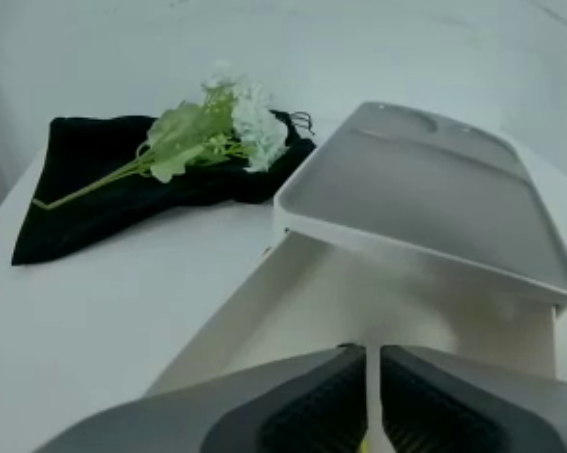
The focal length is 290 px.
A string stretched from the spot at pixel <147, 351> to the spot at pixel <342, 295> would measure fourteen centimetres.
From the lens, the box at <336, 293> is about twenty-one centimetres away.
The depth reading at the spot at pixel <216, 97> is thirty-two centimetres.
